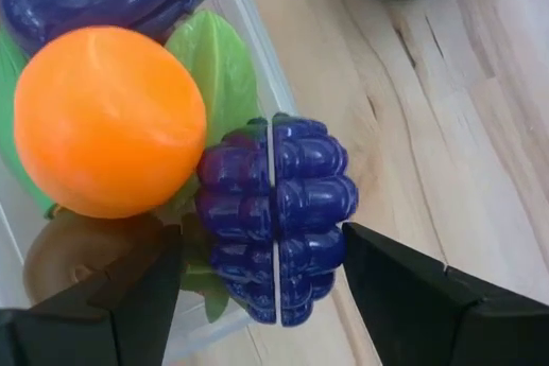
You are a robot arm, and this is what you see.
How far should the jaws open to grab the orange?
4.9cm
